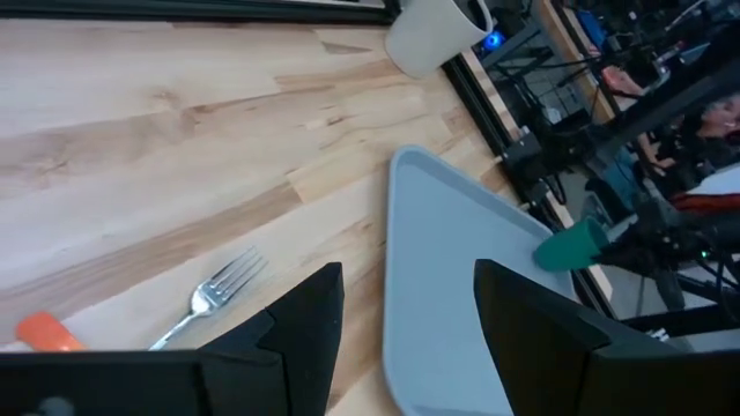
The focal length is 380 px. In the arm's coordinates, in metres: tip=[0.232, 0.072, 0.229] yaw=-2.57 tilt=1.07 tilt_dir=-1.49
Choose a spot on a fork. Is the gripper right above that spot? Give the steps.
Fork: at (214, 292)
Spot straight below the gripper: (169, 368)
Gap right in the image ≈ 0.019 m
Gap up in the image ≈ 0.060 m
Image right, in the arm's axes = (cos(yaw), sin(yaw)) = (cos(-2.57), sin(-2.57)) = (-0.841, -0.541)
Image up, in the arm's axes = (-sin(yaw), cos(yaw)) = (0.541, -0.841)
Move = gap right · image right + gap up · image up = 0.019 · (-0.841, -0.541) + 0.060 · (0.541, -0.841) = (0.016, -0.061) m
Goal = tip + move = (0.232, 0.072) + (0.016, -0.061) = (0.248, 0.011) m
Distance to move = √(0.016² + (-0.061)²) = 0.063 m
Lined up (within 0.02 m)? 0.063 ≥ 0.02, so no
